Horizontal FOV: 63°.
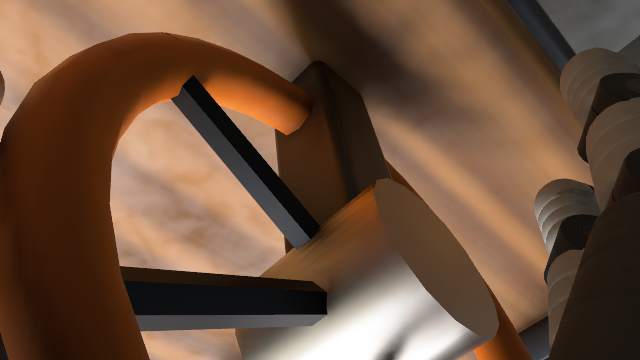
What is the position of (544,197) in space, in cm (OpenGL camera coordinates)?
(6.1, -0.5, -14.3)

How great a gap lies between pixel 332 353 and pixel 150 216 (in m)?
0.191

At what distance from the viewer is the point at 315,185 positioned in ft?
0.627

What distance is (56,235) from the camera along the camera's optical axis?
8.5 cm

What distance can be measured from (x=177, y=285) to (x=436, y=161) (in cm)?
22.2

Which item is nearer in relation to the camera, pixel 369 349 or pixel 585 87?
pixel 585 87

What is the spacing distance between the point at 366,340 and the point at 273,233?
0.188 meters

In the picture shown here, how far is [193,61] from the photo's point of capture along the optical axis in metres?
0.168

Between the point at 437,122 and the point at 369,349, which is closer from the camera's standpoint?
the point at 369,349

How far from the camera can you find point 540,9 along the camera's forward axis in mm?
299

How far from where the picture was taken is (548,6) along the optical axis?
45.39 inches

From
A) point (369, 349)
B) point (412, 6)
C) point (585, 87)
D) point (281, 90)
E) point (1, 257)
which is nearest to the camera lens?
point (1, 257)

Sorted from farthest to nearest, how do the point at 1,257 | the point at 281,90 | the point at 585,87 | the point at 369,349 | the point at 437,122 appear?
the point at 437,122, the point at 281,90, the point at 369,349, the point at 585,87, the point at 1,257

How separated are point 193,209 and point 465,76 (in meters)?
0.167

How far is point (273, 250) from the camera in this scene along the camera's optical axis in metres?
0.330

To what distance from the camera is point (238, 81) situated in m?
0.193

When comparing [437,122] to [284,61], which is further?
[437,122]

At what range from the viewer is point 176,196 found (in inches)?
11.63

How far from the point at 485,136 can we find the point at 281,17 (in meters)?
0.133

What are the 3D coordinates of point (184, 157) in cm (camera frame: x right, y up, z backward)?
(-7.2, 1.2, -28.0)

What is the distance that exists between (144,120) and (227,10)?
0.235ft

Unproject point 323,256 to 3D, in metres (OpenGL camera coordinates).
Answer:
(0.001, -0.022, -0.148)

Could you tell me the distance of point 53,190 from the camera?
9.1 cm
